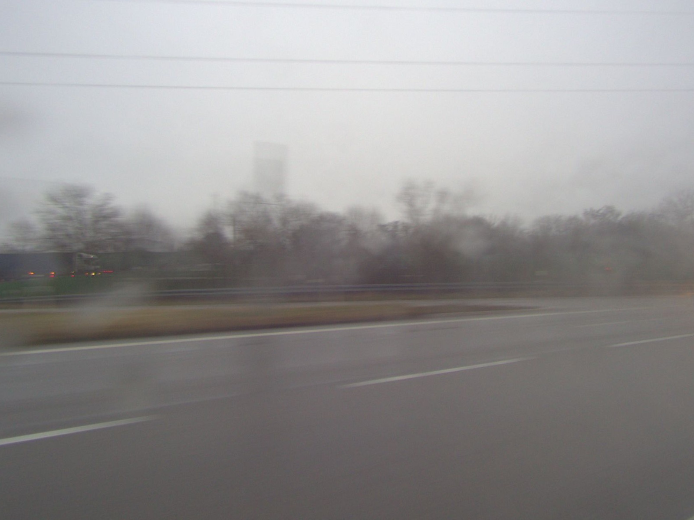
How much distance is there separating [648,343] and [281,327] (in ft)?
24.4

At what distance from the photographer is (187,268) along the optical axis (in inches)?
1060

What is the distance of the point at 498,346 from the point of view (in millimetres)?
7711

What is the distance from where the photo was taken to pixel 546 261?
2358 cm

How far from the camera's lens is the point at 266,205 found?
13.5 m

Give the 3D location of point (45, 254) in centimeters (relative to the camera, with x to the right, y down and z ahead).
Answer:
(-4469, -75, 6250)

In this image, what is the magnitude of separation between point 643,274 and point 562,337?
69.2ft

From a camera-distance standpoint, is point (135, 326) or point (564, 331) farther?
point (564, 331)

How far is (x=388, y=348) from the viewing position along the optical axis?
7.41 meters

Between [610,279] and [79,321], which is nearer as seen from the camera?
[79,321]

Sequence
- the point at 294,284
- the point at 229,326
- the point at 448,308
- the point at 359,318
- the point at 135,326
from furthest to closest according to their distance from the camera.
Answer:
1. the point at 294,284
2. the point at 448,308
3. the point at 359,318
4. the point at 229,326
5. the point at 135,326

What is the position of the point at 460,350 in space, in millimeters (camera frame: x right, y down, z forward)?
(1941, 1492, 7336)

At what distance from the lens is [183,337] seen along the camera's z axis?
8.19 m

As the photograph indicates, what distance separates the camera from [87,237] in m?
30.9

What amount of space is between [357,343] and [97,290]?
79.0 feet

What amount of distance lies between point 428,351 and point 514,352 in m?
1.38

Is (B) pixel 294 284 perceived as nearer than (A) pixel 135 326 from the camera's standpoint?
No

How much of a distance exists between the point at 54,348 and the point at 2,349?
0.82 metres

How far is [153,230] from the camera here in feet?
98.3

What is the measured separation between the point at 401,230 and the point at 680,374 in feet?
120

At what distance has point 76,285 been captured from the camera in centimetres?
2690

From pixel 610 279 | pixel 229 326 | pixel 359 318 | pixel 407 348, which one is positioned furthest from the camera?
pixel 610 279

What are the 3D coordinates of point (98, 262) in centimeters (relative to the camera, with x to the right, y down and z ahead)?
(-1908, 20, 3242)
